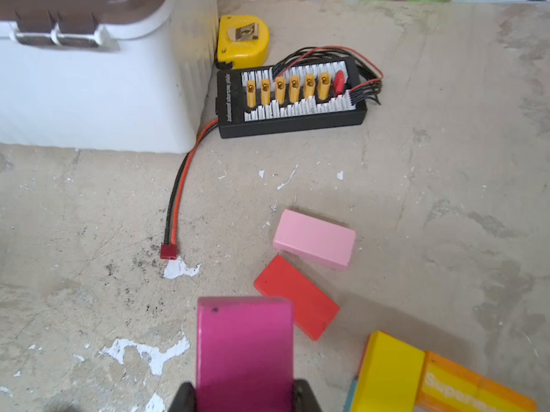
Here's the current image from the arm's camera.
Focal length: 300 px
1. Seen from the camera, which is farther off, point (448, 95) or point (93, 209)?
point (448, 95)
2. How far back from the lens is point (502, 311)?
243 mm
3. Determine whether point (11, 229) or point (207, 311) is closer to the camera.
point (207, 311)
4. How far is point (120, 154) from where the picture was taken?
292 mm
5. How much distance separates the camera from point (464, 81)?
339 mm
